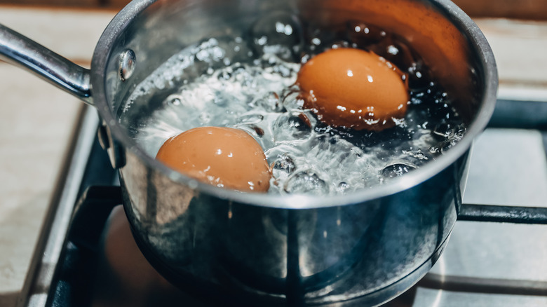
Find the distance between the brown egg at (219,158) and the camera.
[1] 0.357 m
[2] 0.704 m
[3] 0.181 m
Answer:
1
